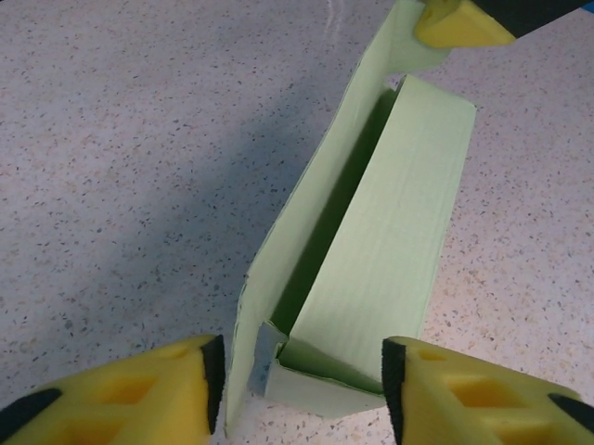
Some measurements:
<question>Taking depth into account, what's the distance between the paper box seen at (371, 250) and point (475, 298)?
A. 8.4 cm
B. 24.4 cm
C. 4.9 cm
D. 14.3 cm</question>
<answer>D</answer>
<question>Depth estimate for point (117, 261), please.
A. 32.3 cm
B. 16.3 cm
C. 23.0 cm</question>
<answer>C</answer>
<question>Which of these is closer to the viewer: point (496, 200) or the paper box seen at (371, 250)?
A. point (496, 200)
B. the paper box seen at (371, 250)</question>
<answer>B</answer>
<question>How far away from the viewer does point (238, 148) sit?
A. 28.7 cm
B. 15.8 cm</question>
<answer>A</answer>
